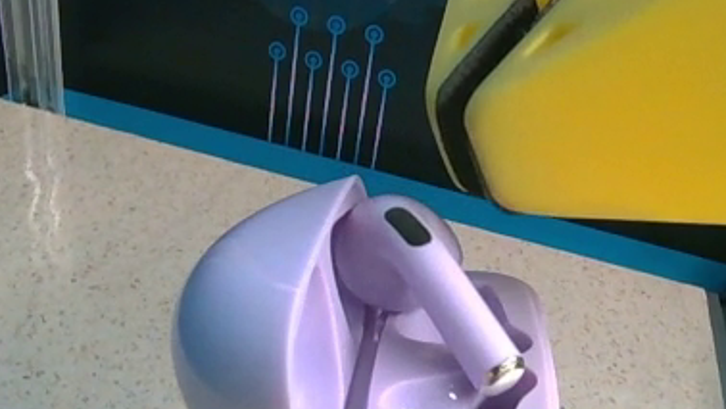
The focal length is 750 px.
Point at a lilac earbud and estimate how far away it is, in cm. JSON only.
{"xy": [396, 250], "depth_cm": 8.2}
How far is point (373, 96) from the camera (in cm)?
71.8
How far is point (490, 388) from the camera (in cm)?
7.6
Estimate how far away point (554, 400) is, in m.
0.075
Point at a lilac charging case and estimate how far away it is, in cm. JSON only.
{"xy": [302, 400], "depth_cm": 6.2}
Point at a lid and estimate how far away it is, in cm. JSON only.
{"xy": [267, 331], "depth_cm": 6.2}
